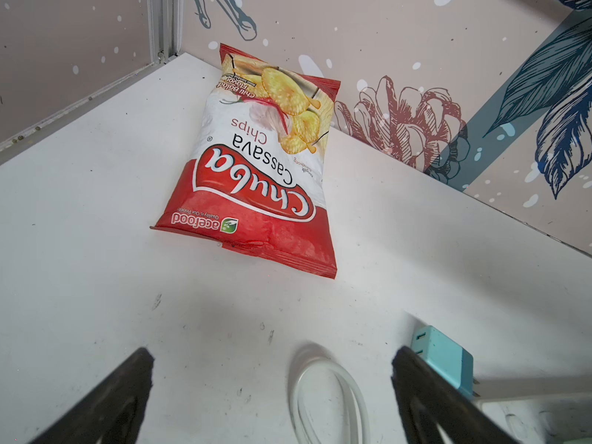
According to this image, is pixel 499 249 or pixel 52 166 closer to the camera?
pixel 52 166

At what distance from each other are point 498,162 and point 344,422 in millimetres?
506

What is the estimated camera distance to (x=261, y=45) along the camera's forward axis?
433 millimetres

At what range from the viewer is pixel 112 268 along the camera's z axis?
0.637ft

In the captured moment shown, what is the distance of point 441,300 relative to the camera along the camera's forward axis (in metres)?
0.32

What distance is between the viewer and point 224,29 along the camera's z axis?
0.42 m

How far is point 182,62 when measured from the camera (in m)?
0.40

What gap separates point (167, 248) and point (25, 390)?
12.1 centimetres

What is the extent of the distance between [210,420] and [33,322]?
0.14 m

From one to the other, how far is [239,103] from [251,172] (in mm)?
77

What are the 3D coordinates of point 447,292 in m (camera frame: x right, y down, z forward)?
(0.184, 0.081, 0.331)

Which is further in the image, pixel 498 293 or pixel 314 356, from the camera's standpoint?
pixel 498 293

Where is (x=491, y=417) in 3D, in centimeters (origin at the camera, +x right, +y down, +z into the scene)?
(15.7, 14.8, 22.4)

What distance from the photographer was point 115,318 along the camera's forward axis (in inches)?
6.98

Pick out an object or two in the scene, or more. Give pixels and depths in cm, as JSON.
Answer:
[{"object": "table", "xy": [71, 269], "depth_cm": 18.2}]

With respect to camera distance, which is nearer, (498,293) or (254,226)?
(254,226)

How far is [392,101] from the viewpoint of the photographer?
457 mm

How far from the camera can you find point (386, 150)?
0.52 meters
